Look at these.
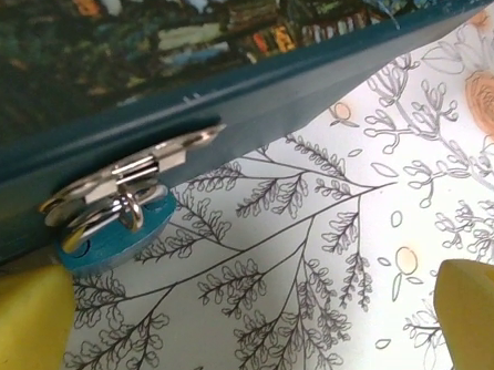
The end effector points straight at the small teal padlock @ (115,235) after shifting 29 millimetres to the left and 12 millimetres up.
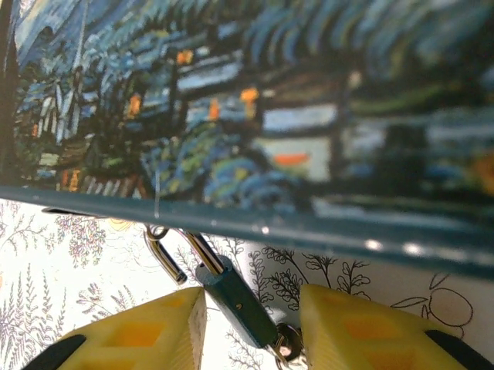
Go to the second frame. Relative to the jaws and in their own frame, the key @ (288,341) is 12 millimetres to the right, 18 millimetres down and 1 millimetre back.
